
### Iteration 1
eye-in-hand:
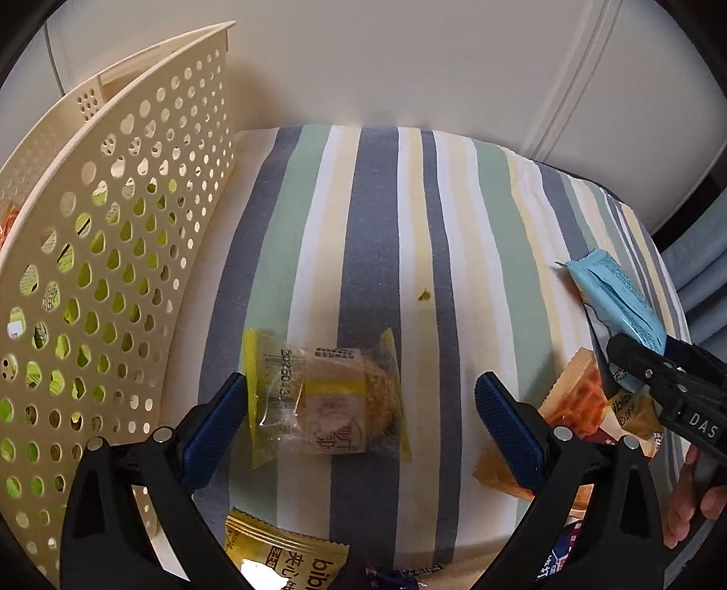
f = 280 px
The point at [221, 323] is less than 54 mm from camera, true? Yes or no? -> no
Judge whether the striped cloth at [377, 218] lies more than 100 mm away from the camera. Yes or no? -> yes

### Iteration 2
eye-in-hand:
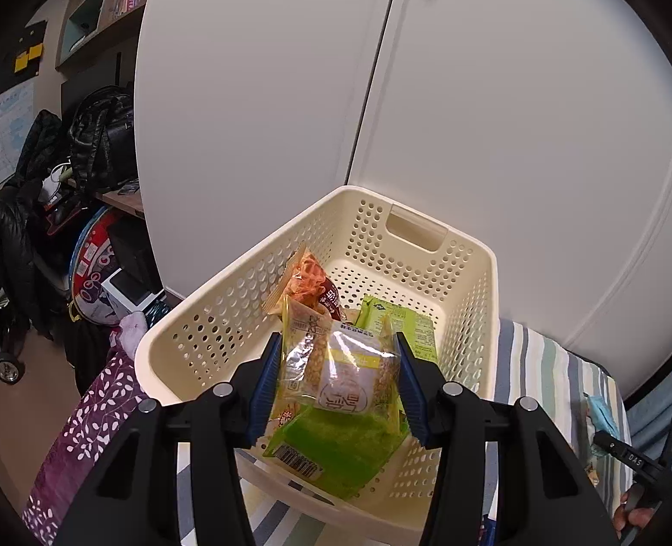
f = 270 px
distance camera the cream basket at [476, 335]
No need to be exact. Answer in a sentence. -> It's roughly 189 mm from the lens.
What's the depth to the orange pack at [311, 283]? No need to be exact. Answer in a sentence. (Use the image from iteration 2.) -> The camera is 221 mm from the orange pack at [311, 283].
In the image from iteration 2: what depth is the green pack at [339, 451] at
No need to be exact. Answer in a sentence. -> Its depth is about 116 mm.

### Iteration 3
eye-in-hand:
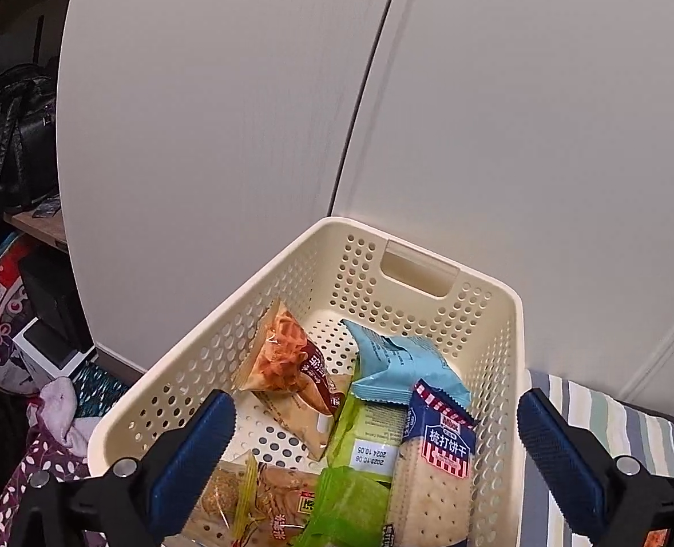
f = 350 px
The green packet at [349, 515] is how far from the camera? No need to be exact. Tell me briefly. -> Estimated at 135 mm.
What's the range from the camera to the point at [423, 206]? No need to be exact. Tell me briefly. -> About 300 mm from the camera.
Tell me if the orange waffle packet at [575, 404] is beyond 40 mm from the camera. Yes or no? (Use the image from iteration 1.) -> yes
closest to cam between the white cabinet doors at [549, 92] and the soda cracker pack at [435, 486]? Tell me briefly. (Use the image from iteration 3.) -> Closer: the soda cracker pack

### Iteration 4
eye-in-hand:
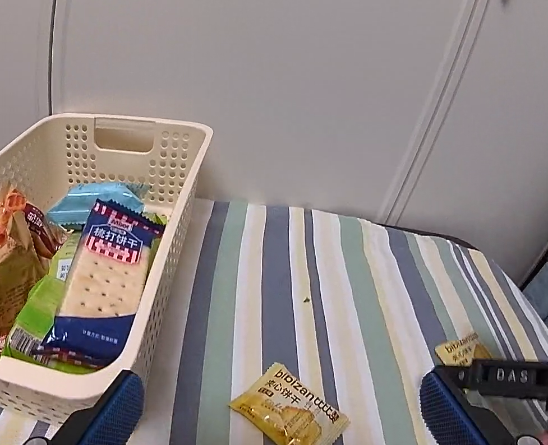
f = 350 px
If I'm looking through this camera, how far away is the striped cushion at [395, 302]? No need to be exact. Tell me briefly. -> Maybe 343 mm.
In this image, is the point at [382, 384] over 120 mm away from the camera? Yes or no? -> yes
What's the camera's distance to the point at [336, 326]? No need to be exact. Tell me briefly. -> Roughly 298 mm.
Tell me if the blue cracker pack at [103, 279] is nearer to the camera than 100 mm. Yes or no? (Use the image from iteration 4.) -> no
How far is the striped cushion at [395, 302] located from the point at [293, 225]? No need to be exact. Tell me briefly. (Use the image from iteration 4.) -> Estimated: 146 mm.
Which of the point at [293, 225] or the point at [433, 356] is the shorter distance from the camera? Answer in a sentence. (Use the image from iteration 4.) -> That's the point at [433, 356].
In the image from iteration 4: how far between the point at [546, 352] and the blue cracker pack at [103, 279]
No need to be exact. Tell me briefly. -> Around 497 mm, point to point.
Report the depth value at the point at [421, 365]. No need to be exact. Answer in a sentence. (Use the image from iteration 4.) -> The depth is 278 mm.
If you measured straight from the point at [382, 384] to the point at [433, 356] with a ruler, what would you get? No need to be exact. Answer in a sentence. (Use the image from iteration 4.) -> The distance is about 74 mm.
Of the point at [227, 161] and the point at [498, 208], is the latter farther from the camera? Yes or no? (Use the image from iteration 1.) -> yes
